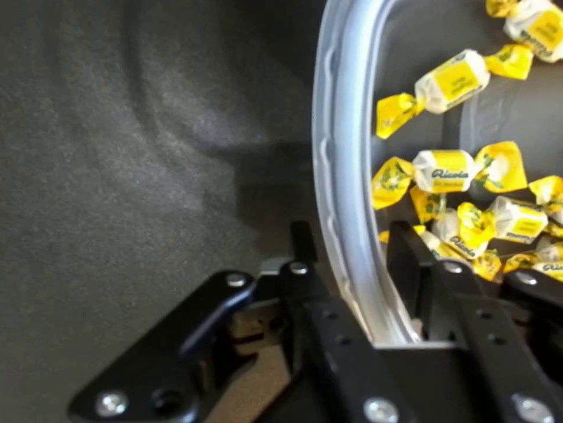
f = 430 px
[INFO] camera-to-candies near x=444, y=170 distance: 7.0 inches.
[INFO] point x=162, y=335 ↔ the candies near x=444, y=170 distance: 5.2 inches.
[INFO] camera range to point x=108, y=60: 6.6 inches.
